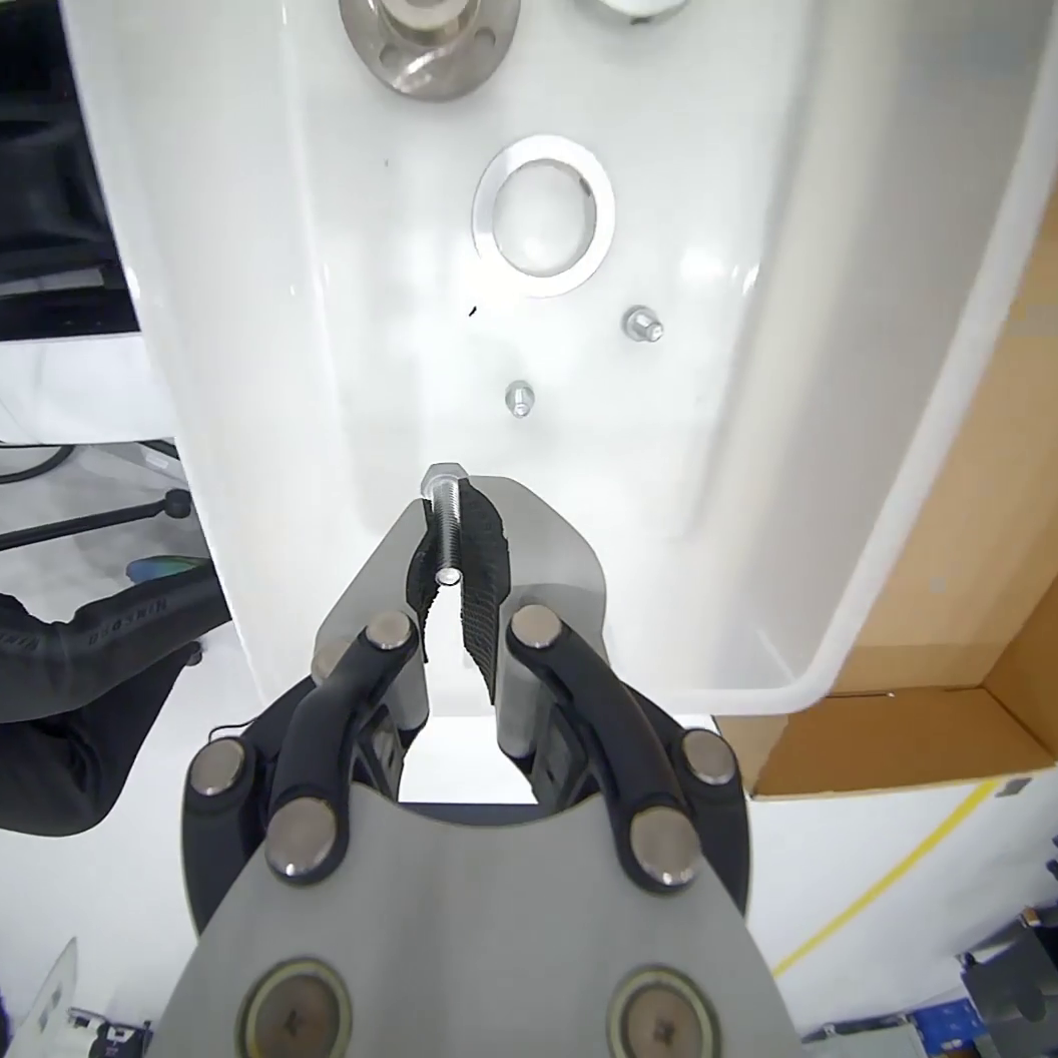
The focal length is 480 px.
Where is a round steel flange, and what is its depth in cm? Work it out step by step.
Location: (428, 50)
Endpoints: (355, 51), (507, 51)
Size in the image = 507 - 355 = 152 px
Physical size ~ 4.7 cm
Distance = focal length * physical size / size in the image = 480 * 4.7 / 152 = 14.8 cm
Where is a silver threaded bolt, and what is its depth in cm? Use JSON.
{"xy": [445, 526], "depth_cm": 12.5}
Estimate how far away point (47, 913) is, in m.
2.148
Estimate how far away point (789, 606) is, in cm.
17.5
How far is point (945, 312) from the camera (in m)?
0.106
